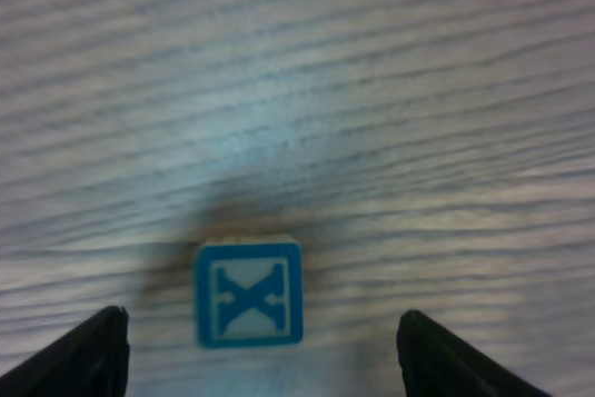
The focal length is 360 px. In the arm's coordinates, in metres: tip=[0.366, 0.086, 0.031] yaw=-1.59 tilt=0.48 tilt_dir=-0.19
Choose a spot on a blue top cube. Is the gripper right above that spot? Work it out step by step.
Blue top cube: pixel (248, 269)
Spot straight below the gripper: (270, 319)
Offset right in the image ≈ -0.006 m
Offset up in the image ≈ 0.014 m
Image right, in the arm's axes = (cos(yaw), sin(yaw)) = (cos(-1.59), sin(-1.59)) = (-0.019, -1.000)
Image up, in the arm's axes = (-sin(yaw), cos(yaw)) = (1.000, -0.019)
Move = offset right × image right + offset up × image up = -0.006 × (-0.019, -1.000) + 0.014 × (1.000, -0.019) = (0.014, 0.006) m
Goal = tip + move = (0.366, 0.086) + (0.014, 0.006) = (0.380, 0.092) m
Length of the move = √(0.014² + 0.006²) = 0.015 m
Lined up (within 0.02 m)? 0.015 < 0.02, so yes
